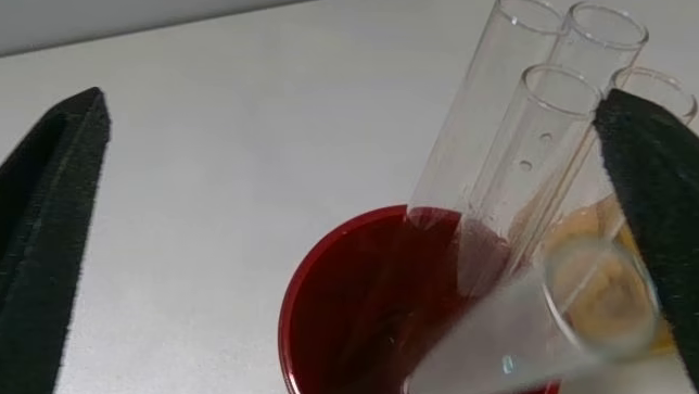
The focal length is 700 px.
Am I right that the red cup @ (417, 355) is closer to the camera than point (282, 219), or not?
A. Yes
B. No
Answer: A
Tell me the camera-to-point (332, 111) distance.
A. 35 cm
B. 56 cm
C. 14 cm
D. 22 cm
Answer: A
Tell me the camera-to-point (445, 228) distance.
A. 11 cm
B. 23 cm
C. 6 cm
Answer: B
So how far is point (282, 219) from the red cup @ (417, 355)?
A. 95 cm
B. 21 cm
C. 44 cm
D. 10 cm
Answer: D
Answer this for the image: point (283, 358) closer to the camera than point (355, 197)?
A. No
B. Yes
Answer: B
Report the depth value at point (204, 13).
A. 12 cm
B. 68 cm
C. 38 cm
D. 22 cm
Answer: C
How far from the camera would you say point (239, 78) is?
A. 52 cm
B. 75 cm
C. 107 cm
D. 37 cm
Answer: D
